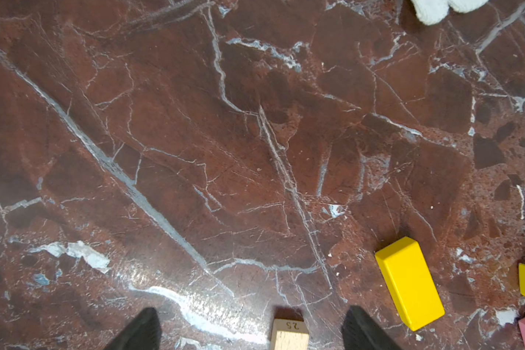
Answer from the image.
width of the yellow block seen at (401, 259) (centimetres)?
3.2 cm.

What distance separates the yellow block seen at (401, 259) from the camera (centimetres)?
18.1 cm.

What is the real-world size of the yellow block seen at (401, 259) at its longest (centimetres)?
6.3 cm.

